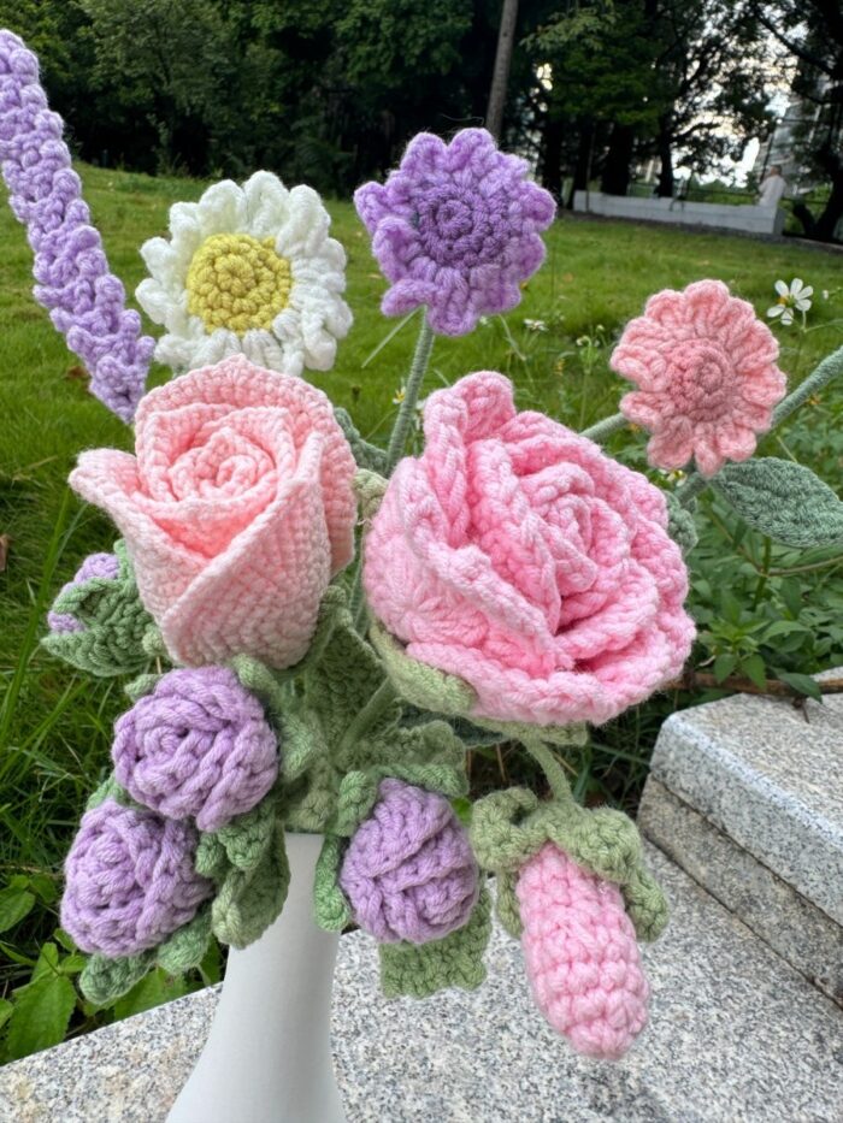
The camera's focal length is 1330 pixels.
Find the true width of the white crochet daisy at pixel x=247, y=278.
Around 6.2 centimeters across.
